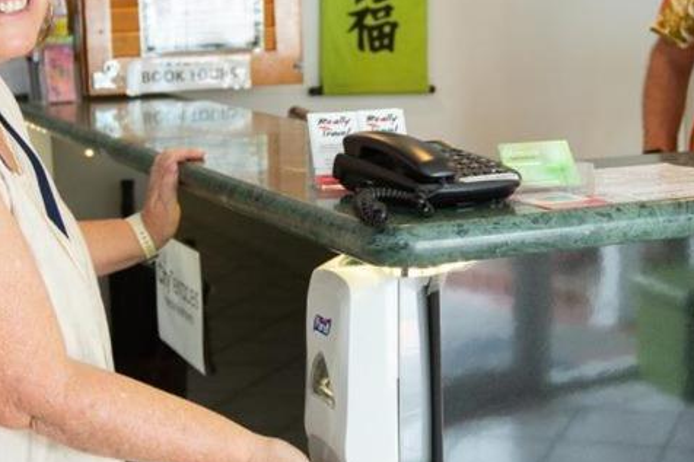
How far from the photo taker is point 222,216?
2125 mm

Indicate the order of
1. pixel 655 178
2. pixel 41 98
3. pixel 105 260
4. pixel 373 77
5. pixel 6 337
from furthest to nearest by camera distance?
pixel 373 77, pixel 41 98, pixel 105 260, pixel 655 178, pixel 6 337

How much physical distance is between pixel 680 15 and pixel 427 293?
1788 millimetres

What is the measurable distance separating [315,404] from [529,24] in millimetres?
3788

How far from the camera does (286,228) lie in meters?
1.56

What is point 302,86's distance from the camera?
4.80 meters

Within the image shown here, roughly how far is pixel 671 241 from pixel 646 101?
5.40 ft

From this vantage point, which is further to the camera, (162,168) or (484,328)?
(162,168)

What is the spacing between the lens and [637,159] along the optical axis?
1943mm

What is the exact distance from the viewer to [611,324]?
151 centimetres

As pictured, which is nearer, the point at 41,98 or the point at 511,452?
the point at 511,452

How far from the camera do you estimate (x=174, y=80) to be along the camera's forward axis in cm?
391

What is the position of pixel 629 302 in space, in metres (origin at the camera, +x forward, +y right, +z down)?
(1.52, 0.31, 0.08)

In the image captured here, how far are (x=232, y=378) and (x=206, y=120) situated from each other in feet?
2.64

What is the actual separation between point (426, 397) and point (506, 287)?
14 centimetres

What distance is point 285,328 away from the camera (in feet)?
6.18

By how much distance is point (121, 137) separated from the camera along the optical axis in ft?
7.92

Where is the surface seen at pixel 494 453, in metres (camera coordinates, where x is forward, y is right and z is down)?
(1.46, 0.16, 0.24)

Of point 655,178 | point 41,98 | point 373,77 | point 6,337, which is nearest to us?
point 6,337

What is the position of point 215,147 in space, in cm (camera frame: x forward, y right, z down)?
(218, -21, -13)

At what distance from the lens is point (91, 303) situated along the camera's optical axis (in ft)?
5.31

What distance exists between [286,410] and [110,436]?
20.6 inches

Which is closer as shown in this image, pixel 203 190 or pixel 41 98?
pixel 203 190
